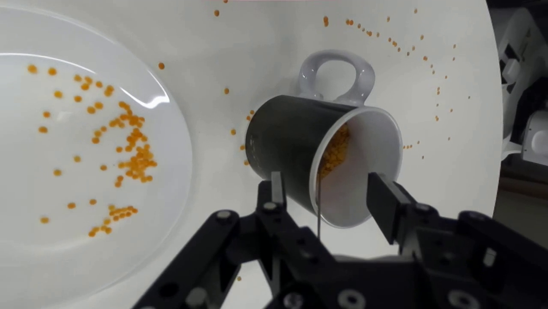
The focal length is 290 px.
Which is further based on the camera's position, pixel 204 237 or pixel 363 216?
pixel 363 216

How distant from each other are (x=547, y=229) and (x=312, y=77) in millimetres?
2421

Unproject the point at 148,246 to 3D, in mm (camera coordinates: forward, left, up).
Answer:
(228, 94, -72)

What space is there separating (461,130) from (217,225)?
0.48 meters

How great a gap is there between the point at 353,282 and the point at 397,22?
0.33 meters

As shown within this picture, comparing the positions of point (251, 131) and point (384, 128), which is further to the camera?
point (251, 131)

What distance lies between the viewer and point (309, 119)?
201mm

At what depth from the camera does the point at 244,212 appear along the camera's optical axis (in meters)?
0.28

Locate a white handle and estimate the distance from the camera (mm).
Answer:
[364,79], 202 mm

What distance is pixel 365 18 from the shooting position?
0.978 feet

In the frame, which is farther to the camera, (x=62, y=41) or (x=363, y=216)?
(x=363, y=216)

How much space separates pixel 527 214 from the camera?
201.8 cm

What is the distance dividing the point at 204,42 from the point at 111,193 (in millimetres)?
130

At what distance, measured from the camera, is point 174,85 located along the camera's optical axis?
0.22 m

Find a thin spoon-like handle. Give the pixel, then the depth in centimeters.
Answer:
(319, 211), 19.2 centimeters

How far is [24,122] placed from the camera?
0.18m

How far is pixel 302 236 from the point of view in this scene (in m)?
0.10

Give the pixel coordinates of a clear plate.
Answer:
(175, 133)

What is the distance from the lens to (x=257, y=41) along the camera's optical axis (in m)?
0.24

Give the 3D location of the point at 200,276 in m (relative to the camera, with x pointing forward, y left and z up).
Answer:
(0.085, 0.020, -0.036)
